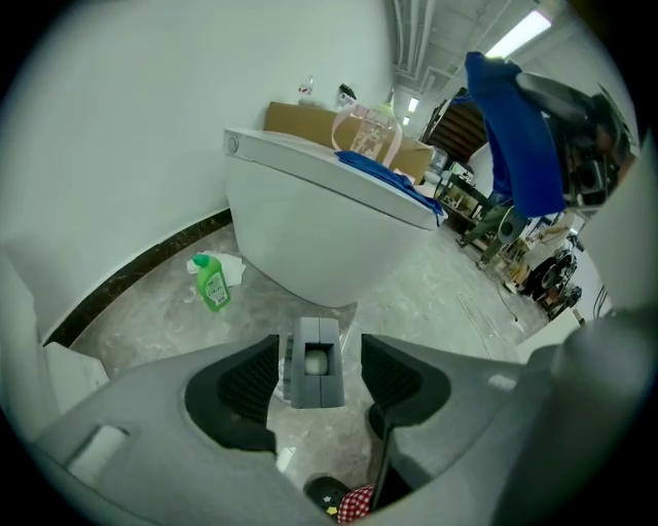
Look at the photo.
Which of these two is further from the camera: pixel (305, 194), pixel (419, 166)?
Pixel (419, 166).
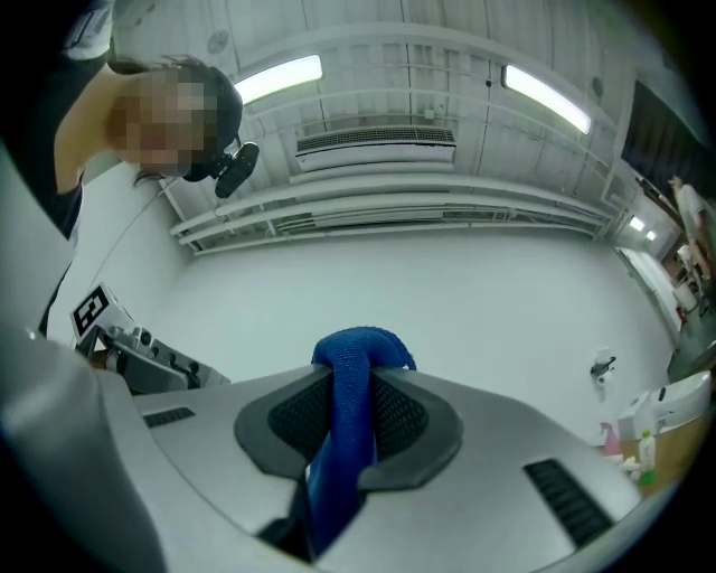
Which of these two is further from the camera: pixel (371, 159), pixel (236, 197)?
Pixel (236, 197).
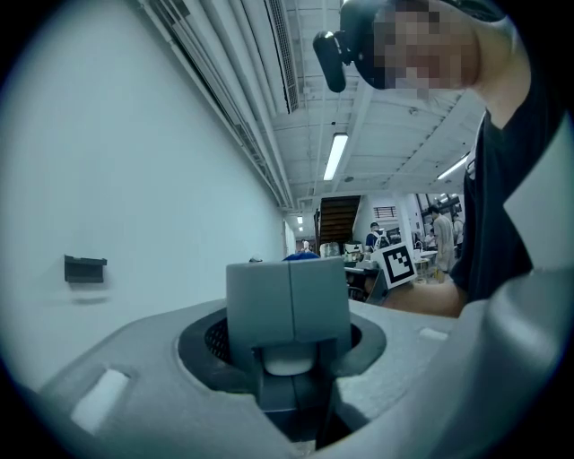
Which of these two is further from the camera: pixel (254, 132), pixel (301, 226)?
Pixel (301, 226).
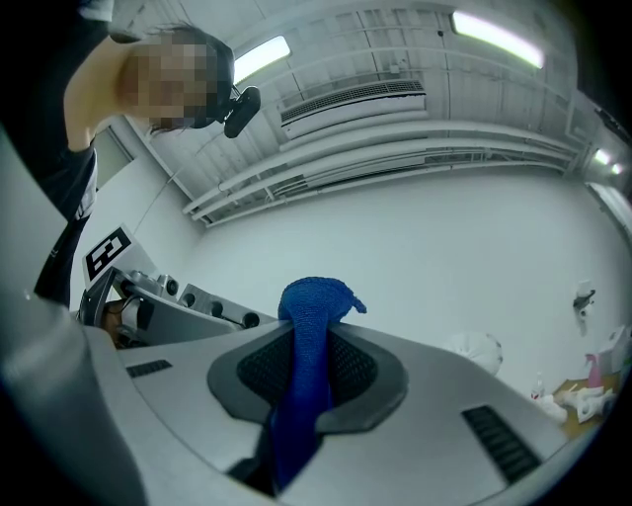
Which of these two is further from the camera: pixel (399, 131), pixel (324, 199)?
Pixel (324, 199).
